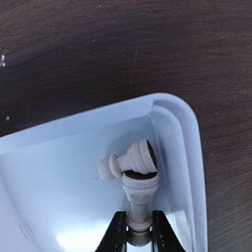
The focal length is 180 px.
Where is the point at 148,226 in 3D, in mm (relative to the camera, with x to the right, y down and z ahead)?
(11, 50, 79)

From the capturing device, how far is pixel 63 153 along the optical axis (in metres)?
0.089

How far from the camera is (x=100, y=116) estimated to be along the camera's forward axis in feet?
0.167

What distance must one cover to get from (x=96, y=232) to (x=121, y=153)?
5.5cm

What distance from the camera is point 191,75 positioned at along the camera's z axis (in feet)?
0.299

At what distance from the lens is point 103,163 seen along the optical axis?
0.278 feet

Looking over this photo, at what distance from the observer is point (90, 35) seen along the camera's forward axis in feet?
0.287

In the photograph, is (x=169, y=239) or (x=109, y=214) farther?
(x=109, y=214)

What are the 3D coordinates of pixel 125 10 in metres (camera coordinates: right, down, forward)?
(-0.001, -0.065, 0.087)

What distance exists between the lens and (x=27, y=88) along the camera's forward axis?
3.51 inches

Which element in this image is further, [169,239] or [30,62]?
[30,62]

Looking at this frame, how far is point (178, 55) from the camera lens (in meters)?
0.090

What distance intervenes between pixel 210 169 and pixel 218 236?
0.060 m

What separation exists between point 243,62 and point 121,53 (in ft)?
0.255

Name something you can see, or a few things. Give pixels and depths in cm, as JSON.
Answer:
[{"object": "white tray", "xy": [70, 194], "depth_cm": 9.2}]

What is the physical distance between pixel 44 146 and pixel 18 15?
0.085 meters

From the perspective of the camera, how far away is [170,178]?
0.267 feet

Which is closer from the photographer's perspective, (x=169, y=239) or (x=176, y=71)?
(x=169, y=239)
